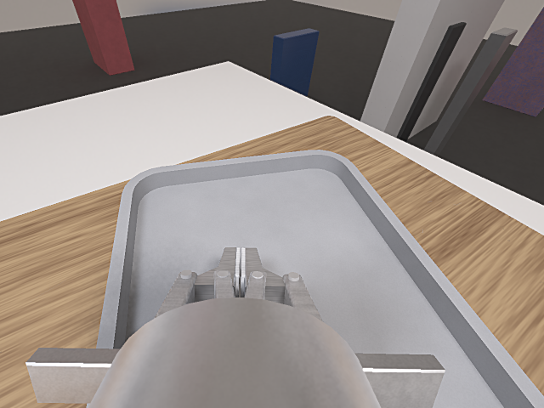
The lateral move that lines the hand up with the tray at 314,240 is 51 mm to the right.
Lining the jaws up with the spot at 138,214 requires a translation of 79 mm to the left and 2 mm up.
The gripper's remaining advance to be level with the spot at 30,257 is 34 mm.
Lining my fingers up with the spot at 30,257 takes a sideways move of 142 mm to the left.
